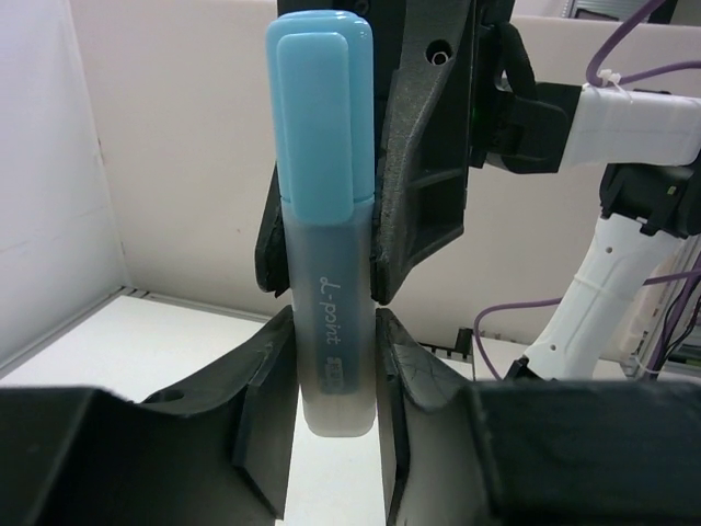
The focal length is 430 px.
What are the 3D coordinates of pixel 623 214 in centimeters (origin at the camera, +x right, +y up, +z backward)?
(27.1, 5.5, -42.5)

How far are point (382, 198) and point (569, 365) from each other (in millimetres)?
429

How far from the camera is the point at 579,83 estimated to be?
61.2 centimetres

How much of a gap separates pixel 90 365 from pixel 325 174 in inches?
28.05

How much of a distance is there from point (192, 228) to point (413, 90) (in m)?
0.801

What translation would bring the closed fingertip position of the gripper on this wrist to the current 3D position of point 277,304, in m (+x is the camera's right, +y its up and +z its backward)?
(-0.151, -0.057, -0.735)

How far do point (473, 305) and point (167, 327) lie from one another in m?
0.572

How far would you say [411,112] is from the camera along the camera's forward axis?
124 millimetres

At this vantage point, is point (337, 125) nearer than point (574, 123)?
Yes

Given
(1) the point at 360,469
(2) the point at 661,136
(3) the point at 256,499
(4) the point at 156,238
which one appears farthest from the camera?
(4) the point at 156,238

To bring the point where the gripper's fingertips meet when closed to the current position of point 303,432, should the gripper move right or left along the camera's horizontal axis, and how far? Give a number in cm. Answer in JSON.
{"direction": "left", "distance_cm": 6.3}

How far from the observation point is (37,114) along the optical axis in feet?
2.261

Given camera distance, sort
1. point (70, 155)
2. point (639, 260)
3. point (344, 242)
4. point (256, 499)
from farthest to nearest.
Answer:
point (70, 155), point (639, 260), point (344, 242), point (256, 499)

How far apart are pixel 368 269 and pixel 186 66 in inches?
29.38

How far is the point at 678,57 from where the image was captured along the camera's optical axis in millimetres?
581

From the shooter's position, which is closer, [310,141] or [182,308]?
[310,141]

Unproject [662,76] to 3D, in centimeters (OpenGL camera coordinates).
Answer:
(42.8, 26.6, -58.6)

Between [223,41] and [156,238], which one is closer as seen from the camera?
[223,41]

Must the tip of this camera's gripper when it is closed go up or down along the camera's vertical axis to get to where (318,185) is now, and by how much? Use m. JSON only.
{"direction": "up", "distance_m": 0.036}

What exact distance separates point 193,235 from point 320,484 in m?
0.551

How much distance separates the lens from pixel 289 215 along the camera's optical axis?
106 millimetres

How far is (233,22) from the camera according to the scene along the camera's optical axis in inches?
26.40

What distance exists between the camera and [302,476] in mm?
527

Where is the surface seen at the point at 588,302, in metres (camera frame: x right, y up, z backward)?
(0.246, -0.036, -0.444)

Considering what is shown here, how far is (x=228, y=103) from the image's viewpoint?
729 mm

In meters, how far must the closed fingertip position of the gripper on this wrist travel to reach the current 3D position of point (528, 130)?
0.172

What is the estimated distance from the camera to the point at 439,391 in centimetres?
7.6
